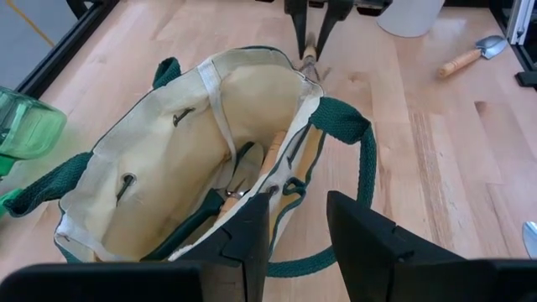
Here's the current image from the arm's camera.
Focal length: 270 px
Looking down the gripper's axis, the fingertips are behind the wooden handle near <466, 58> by 334 mm.
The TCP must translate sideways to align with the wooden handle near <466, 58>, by 284 mm right.
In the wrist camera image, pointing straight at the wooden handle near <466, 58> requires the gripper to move up.
